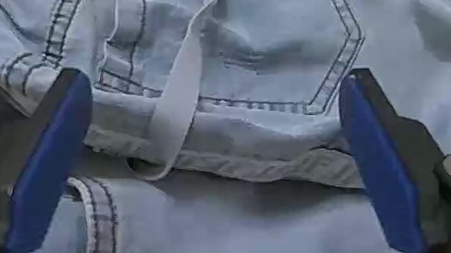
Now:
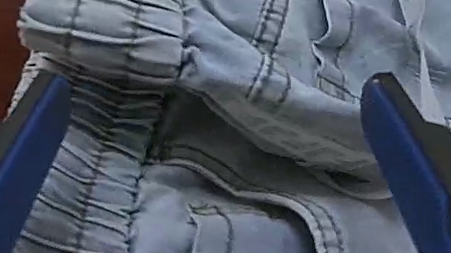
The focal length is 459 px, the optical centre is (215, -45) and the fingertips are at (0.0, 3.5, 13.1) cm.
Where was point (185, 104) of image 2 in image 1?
[2, 105]
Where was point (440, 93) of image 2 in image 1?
[259, 77]
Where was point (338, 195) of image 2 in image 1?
[130, 177]
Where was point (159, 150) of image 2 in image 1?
out of view
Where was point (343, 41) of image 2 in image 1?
[136, 36]
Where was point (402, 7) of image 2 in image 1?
out of view
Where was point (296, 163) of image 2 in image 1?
[91, 149]
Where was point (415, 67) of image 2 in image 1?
[217, 57]
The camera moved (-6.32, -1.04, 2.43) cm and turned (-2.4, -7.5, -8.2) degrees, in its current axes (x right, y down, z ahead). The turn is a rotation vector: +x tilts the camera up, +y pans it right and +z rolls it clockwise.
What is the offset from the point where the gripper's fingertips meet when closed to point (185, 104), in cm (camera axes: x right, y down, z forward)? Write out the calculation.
Match in image 1: (2, 105)
Lens distortion: too large to triangulate
Depth ~ 16.4 cm
Right of the camera ~ -1.1 cm
Down from the camera ~ 5.6 cm
Offset = (right, down, depth) - fingertips = (-1.1, 5.6, 16.4) - (0.0, 3.5, 13.1) = (-1.1, 2.1, 3.3) cm
Between the fingers? no
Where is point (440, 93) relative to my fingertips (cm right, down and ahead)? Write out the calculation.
Match in image 1: (259, 77)
Lens distortion: too large to triangulate
Depth ~ 18.7 cm
Right of the camera ~ 10.4 cm
Down from the camera ~ 6.4 cm
Offset = (right, down, depth) - fingertips = (10.4, 6.4, 18.7) - (0.0, 3.5, 13.1) = (10.4, 2.9, 5.6) cm
Between the fingers? no
